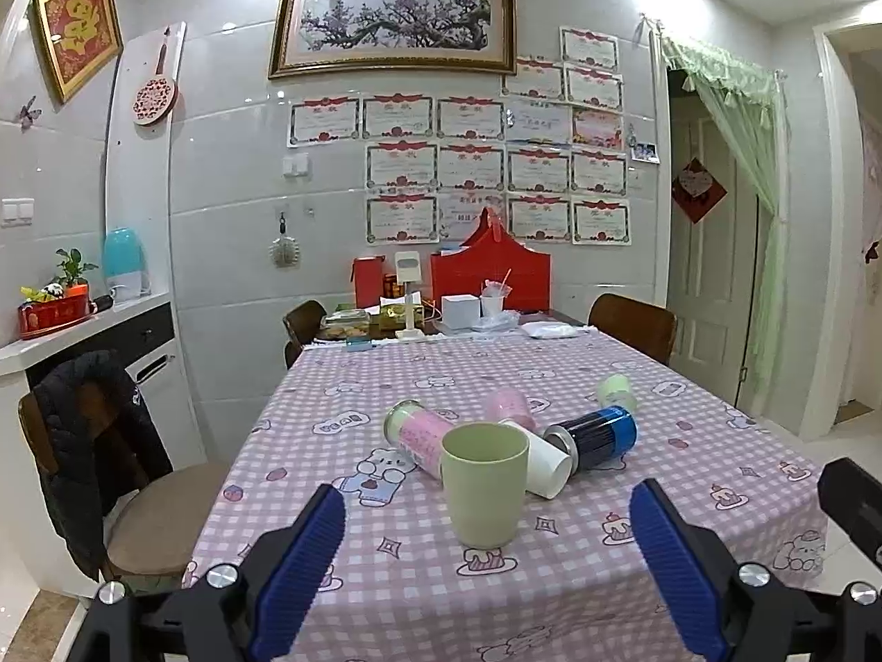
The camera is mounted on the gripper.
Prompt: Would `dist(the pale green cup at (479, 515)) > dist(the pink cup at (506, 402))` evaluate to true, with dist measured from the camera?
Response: no

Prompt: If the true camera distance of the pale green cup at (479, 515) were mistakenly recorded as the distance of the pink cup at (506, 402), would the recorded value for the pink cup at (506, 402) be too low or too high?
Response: too low

